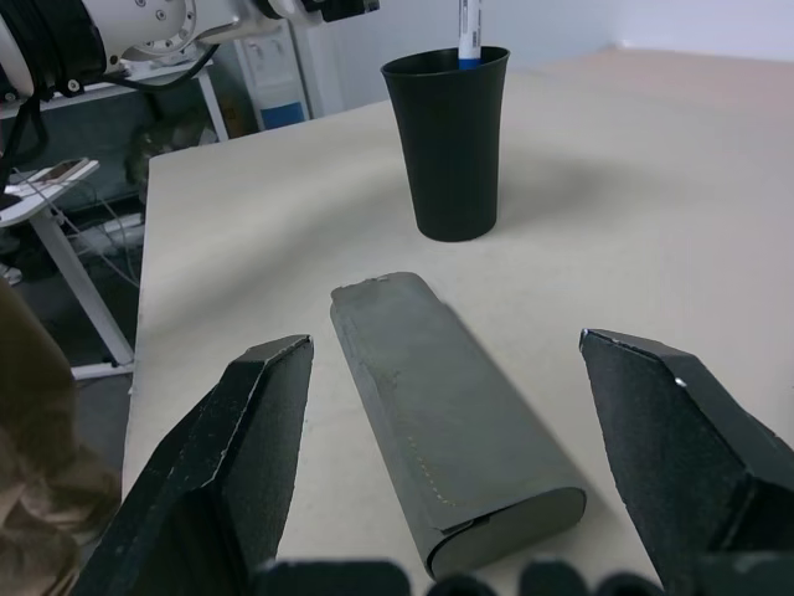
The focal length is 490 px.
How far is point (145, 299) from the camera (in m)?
0.32
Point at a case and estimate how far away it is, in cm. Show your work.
Pixel: (453, 424)
Edge pixels: (377, 439), (513, 387)
Apparent span = √((513 − 377)² + (439 − 387)²) = 146 px
Actual span ≈ 5.5 cm
Depth = focal length × actual span / apparent span = 490 × 5.5 / 146 = 18.5 cm
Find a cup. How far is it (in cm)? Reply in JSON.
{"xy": [453, 139], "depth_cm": 28.9}
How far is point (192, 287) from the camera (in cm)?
32.8
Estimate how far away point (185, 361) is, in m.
0.27
